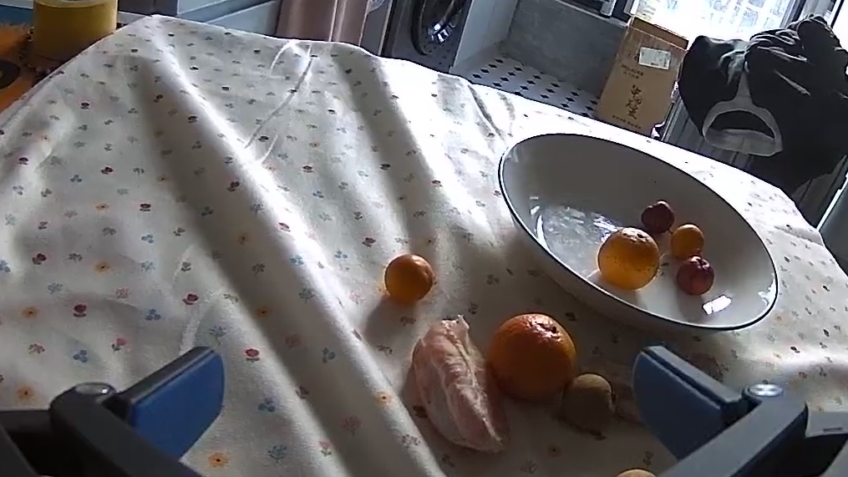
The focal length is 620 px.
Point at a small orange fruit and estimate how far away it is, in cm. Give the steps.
Position in the image: (532, 353)
Endpoints: (511, 318), (553, 395)
Span in the image = √((553 − 511)² + (395 − 318)²) = 88 px
True span ≈ 4.2 cm
Depth = focal length × true span ÷ span in the image = 620 × 4.2 ÷ 88 = 29.6 cm
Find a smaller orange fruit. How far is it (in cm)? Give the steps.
Position in the image: (407, 278)
Endpoints: (390, 296), (425, 261)
Span in the image = √((425 − 390)² + (296 − 261)²) = 49 px
True span ≈ 2.6 cm
Depth = focal length × true span ÷ span in the image = 620 × 2.6 ÷ 49 = 32.9 cm
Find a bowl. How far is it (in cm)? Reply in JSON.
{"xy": [570, 187], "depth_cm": 44.3}
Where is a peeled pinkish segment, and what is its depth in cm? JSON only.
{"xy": [454, 383], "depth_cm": 26.1}
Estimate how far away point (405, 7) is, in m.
1.76
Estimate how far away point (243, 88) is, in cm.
47.7
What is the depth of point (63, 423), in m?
0.08
